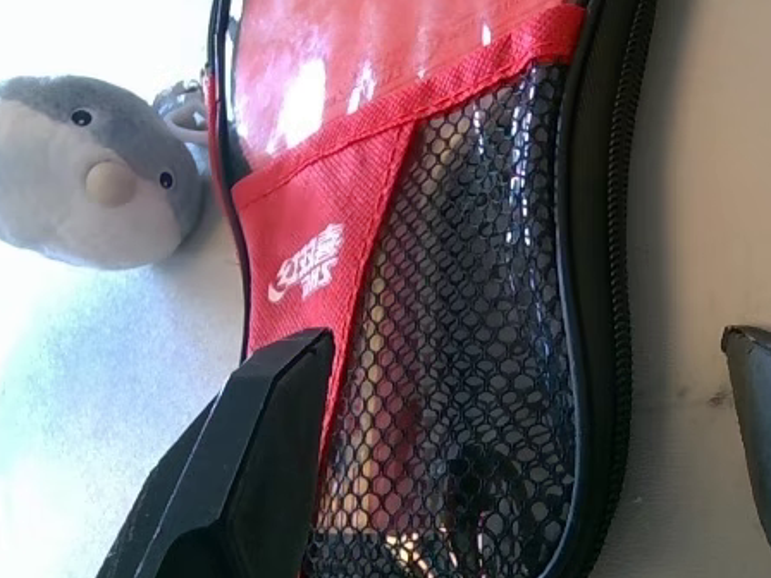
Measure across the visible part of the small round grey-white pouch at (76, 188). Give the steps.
Physical size ~ 6.6 cm
Edge pixels: (53, 258), (111, 85)
Apparent size = sqrt((111 - 53)**2 + (258 - 85)**2) = 182 px
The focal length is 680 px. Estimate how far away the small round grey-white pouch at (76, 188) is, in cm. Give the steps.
Distance from the camera = focal length * physical size / apparent size = 680 * 6.6 / 182 = 24.7 cm
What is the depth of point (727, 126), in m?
0.148
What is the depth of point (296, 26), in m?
0.218
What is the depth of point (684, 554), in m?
0.132
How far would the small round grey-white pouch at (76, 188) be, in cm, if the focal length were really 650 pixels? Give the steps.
Distance from the camera = focal length * physical size / apparent size = 650 * 6.6 / 182 = 23.6 cm
